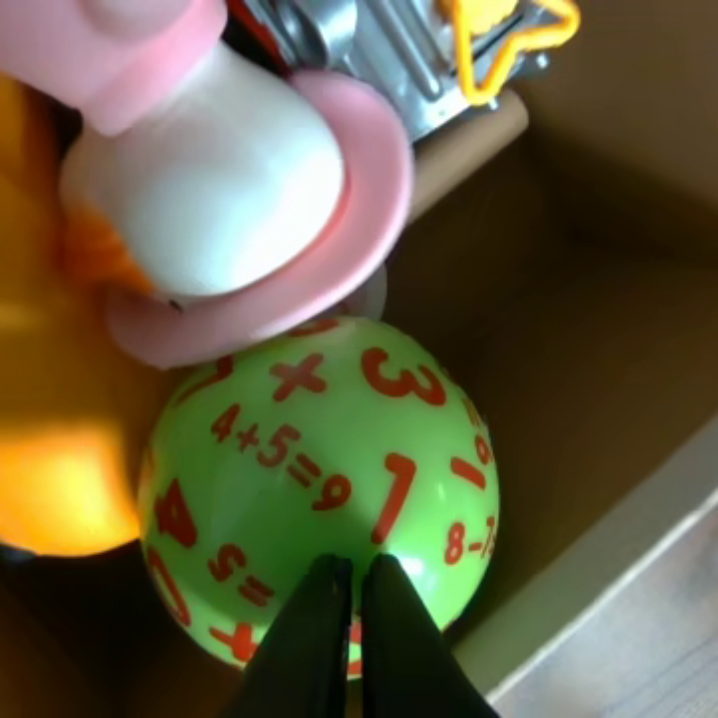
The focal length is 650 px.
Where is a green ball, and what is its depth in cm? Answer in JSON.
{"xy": [320, 455], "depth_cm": 9.9}
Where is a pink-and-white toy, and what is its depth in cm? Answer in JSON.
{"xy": [234, 182], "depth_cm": 10.3}
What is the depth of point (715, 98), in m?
0.123
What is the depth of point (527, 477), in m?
0.138
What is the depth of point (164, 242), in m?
0.106
